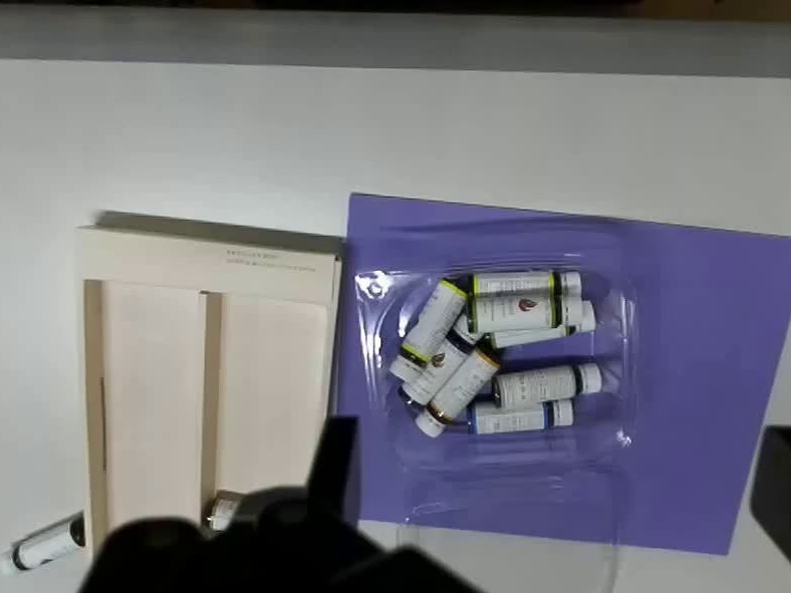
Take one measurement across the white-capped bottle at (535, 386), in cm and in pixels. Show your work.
True size: about 8.1 cm
Endpoints: (493, 393), (601, 377)
Apparent size = sqrt((601 - 493)^2 + (393 - 377)^2) = 109 px
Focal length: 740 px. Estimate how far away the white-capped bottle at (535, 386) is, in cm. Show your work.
Distance from the camera = focal length * true size / apparent size = 740 * 8.1 / 109 = 55.0 cm
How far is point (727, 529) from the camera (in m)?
0.61
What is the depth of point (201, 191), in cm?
52.2
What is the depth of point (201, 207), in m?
0.53
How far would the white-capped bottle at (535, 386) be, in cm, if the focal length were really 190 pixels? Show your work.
Distance from the camera = focal length * true size / apparent size = 190 * 8.1 / 109 = 14.1 cm
